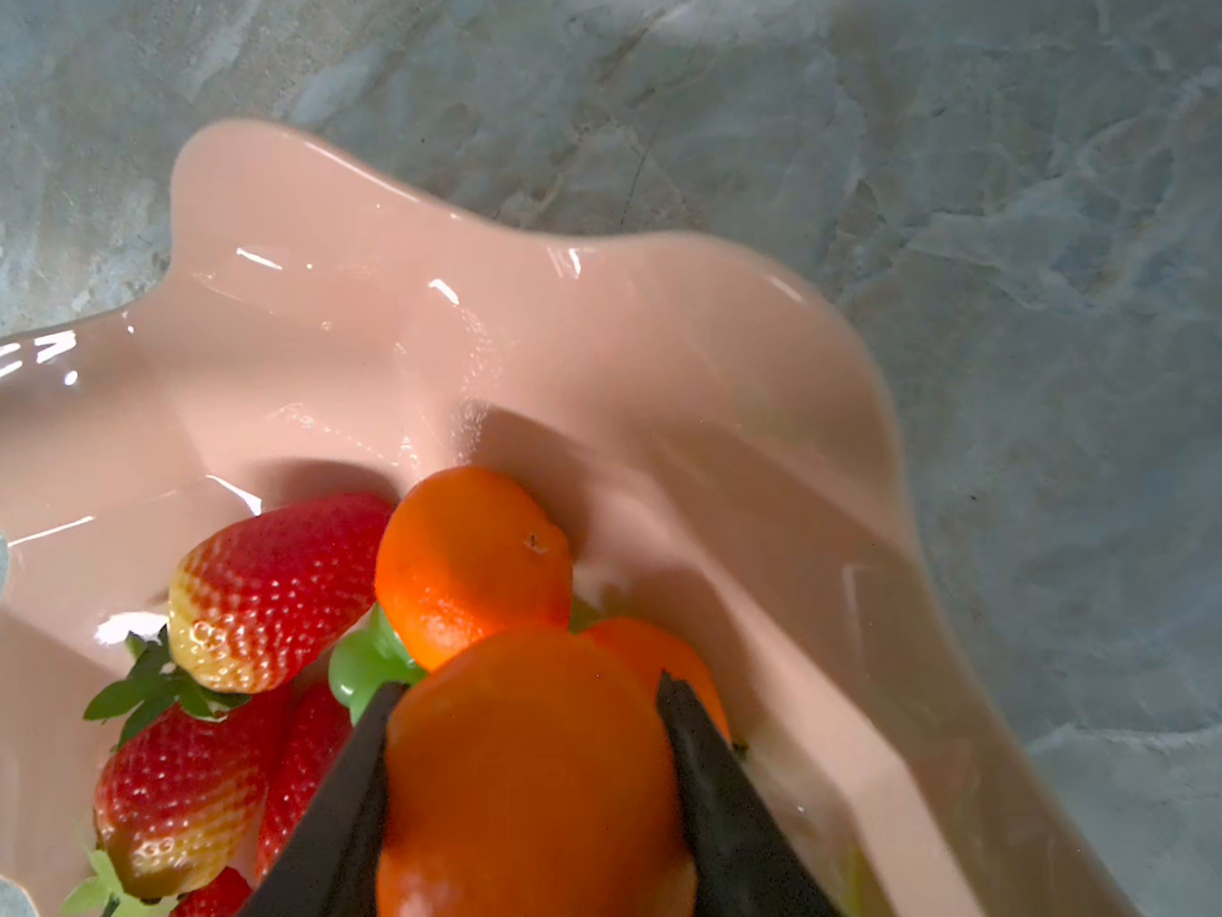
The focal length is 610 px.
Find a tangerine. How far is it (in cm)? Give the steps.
Position in the image: (534, 806)
Edges: (387, 772), (674, 772)
Apparent size = 674 − 387 = 287 px
Actual size ≈ 3.4 cm
Distance from the camera = focal length × actual size / apparent size = 610 × 3.4 / 287 = 7.2 cm
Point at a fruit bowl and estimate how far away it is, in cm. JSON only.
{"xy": [358, 340], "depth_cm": 14.5}
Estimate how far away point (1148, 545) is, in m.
0.116
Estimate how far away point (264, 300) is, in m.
0.143
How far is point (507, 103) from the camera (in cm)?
16.0
